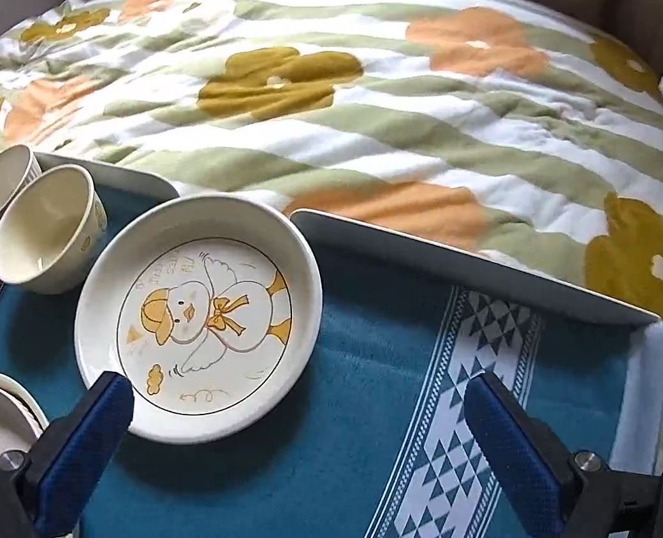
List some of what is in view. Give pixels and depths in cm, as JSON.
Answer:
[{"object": "quilt", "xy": [329, 99], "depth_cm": 59.9}, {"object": "teal cloth", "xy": [246, 531], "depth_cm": 18.8}]

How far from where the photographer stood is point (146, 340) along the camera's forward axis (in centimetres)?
24.5

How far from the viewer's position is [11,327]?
0.866ft

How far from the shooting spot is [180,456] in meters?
0.21

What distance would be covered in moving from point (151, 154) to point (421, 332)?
537 mm

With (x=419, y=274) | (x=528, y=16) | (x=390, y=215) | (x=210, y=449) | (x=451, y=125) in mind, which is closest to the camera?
(x=210, y=449)

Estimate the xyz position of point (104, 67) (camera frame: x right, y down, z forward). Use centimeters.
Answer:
(-54.6, -50.1, 75.0)

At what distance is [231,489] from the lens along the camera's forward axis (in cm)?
20.1

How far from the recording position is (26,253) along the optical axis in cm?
26.7

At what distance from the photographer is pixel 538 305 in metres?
0.23

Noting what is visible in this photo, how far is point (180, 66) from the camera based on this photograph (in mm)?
698

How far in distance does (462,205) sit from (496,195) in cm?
5.6

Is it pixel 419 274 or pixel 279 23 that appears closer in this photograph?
pixel 419 274

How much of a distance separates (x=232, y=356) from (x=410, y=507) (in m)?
0.14

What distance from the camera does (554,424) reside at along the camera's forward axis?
0.20 meters

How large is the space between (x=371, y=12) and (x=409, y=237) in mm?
729

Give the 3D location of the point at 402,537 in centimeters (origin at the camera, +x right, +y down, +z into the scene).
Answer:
(4.3, 15.0, 18.0)

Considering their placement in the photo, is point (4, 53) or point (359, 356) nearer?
point (359, 356)
